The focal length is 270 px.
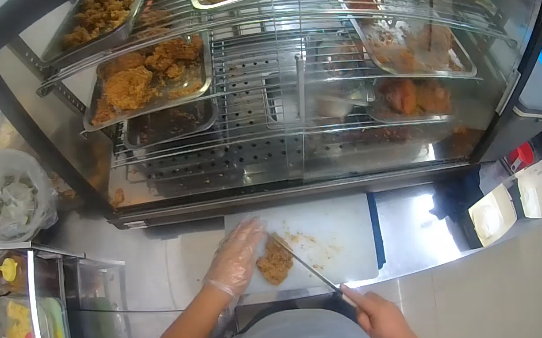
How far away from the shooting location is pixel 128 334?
0.733m

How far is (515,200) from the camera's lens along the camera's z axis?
568mm

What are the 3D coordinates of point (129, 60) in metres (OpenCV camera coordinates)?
(-0.269, -0.217, 0.446)

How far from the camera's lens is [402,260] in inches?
23.52

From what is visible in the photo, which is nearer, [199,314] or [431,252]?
[199,314]

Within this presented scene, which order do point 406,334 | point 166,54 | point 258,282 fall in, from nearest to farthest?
1. point 406,334
2. point 166,54
3. point 258,282

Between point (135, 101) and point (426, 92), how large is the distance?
594mm

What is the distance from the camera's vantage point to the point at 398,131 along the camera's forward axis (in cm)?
57.6

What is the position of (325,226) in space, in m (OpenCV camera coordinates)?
(0.130, 0.136, 0.628)

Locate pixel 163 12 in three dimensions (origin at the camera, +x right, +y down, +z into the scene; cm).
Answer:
(-17.2, -26.1, 36.7)

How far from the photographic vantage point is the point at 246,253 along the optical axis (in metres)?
0.492

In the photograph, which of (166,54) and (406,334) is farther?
(166,54)

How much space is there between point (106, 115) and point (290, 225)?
1.531ft

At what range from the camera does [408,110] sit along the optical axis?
0.529 metres

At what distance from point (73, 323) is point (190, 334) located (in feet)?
1.725

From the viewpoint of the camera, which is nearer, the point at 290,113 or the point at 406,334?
the point at 406,334

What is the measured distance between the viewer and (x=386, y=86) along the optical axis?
554 millimetres

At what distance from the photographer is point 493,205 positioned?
57.6 centimetres

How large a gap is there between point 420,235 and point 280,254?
0.370 m

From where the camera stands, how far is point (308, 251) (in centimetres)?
60.3

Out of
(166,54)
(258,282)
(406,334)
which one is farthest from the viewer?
(258,282)

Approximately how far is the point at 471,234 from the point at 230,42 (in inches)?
32.39

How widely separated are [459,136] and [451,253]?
306 millimetres
